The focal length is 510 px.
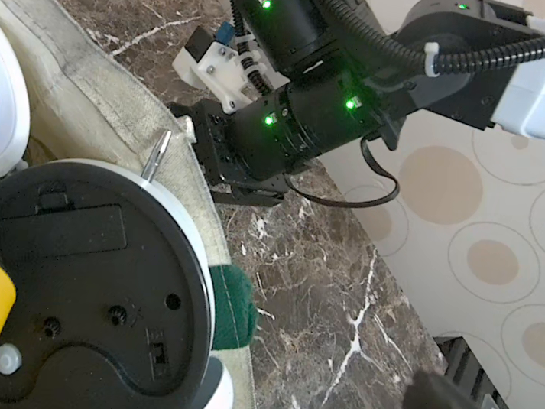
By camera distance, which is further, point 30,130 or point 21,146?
point 30,130

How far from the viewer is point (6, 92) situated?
0.220m

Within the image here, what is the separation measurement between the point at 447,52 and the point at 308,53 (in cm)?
8.1

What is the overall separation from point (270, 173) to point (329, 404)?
0.866 feet

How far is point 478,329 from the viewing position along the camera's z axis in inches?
32.55

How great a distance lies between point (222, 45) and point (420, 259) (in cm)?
50.3

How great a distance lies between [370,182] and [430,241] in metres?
0.109

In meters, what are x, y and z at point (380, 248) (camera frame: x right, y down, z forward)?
(0.152, 0.055, 0.857)

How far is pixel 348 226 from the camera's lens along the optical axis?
0.749m

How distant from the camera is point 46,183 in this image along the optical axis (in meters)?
0.197

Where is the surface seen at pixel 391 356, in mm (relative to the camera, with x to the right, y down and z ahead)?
(128, 158, 683)

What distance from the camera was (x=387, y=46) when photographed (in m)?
0.314

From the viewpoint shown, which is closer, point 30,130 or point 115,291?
point 115,291

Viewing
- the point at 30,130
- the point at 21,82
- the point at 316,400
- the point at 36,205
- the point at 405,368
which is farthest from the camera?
the point at 405,368

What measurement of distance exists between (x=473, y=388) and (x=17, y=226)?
718mm

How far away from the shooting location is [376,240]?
2.810 feet

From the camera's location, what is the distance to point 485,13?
32.3 centimetres

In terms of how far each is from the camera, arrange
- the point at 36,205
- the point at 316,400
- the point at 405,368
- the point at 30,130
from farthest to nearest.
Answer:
the point at 405,368
the point at 316,400
the point at 30,130
the point at 36,205

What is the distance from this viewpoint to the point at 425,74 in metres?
0.313

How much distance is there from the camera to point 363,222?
857 millimetres

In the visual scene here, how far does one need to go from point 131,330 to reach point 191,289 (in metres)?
0.031

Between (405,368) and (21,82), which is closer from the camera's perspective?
(21,82)

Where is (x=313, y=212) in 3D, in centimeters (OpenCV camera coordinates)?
(4.6, 0.5, 70.0)
